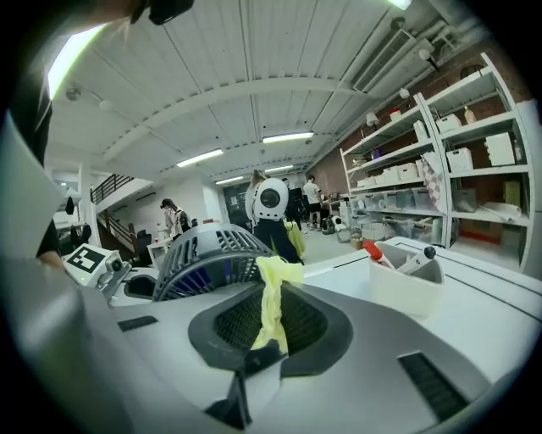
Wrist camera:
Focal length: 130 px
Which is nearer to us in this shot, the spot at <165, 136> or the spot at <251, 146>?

The spot at <165, 136>

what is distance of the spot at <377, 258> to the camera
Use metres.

About 0.16 m

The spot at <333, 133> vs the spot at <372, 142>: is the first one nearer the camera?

No

